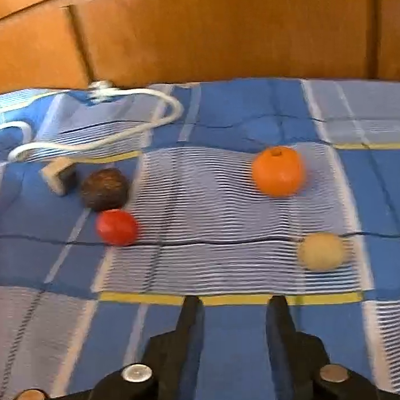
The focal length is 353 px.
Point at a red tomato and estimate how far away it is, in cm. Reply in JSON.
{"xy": [117, 227], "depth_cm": 23.9}
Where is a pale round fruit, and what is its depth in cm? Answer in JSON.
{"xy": [321, 251], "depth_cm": 20.5}
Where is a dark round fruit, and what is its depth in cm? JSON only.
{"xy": [105, 189], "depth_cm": 27.1}
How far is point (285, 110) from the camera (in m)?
0.35
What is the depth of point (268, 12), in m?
0.38
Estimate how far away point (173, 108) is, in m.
0.38
